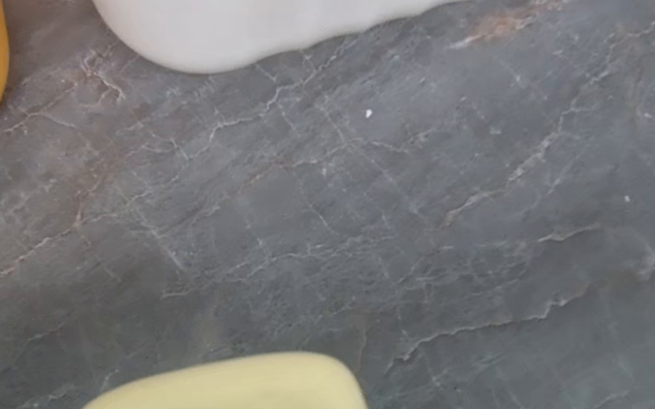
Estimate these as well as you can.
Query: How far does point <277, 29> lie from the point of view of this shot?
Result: 7.1 inches
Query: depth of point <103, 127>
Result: 7.4 inches
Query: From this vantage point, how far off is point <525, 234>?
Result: 7.5 inches
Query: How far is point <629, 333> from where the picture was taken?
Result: 7.1 inches
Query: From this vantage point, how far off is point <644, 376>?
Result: 6.9 inches
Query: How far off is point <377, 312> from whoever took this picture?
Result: 6.8 inches
